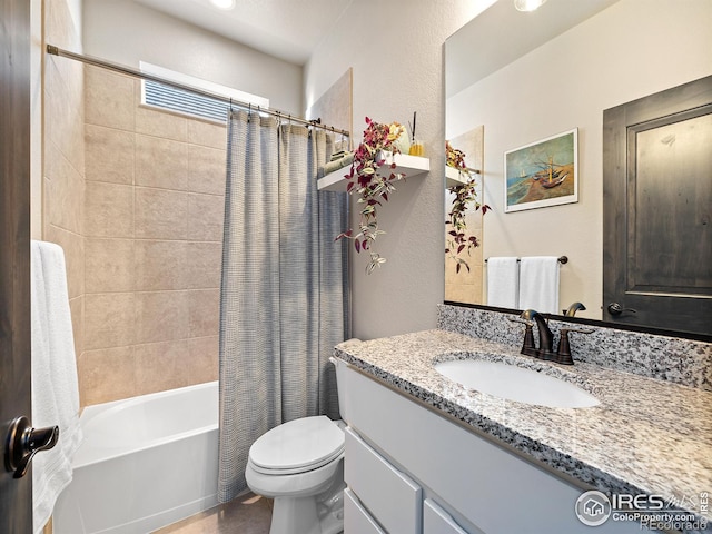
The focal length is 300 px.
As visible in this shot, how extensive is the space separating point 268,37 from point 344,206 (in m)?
1.37

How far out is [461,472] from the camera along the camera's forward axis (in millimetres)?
604

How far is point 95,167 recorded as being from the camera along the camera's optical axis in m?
1.81

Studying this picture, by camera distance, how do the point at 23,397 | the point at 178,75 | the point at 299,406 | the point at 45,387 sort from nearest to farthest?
1. the point at 23,397
2. the point at 45,387
3. the point at 299,406
4. the point at 178,75

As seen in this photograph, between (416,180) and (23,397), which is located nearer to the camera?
(23,397)

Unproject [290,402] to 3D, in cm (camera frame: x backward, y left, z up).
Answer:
(-167, 36, -75)

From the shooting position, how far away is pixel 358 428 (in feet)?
2.99

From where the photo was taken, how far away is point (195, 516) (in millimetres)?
1520

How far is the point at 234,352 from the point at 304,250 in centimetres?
64

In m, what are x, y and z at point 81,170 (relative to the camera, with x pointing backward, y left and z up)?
(-1.73, 1.58, 0.55)

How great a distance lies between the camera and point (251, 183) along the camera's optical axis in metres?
1.57

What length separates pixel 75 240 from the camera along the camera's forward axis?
161cm

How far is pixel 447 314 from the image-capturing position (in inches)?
49.2

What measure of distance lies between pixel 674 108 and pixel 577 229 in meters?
0.33

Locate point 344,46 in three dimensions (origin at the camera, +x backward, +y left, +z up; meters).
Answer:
(-1.92, 0.07, 1.41)

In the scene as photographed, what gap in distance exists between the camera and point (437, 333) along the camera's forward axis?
1212mm

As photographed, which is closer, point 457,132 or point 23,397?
point 23,397

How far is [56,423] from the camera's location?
950 mm

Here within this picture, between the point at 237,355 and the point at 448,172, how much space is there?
1.33 metres

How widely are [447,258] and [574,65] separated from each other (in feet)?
2.37

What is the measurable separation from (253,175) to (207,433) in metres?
1.36

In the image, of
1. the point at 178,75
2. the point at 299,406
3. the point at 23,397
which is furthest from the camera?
the point at 178,75

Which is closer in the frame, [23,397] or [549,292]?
[23,397]
